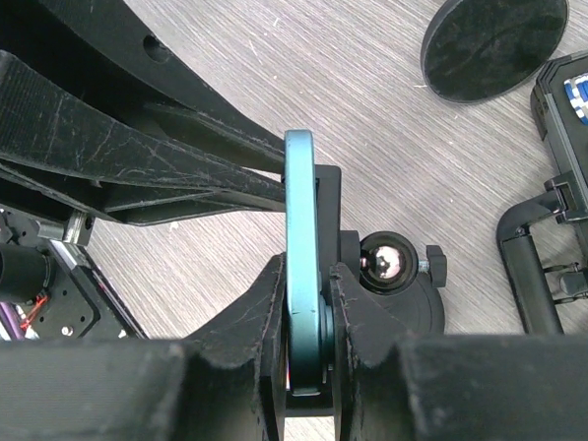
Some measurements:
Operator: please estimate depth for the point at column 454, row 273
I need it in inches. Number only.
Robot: 14.0
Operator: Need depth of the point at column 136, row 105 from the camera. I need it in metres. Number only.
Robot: 0.152
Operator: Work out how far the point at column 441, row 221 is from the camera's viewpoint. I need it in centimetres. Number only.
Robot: 36.8
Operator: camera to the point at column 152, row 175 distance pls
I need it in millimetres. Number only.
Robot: 139
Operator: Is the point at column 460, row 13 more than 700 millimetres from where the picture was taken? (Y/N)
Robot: N.
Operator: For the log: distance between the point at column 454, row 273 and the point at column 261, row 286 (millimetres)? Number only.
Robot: 284
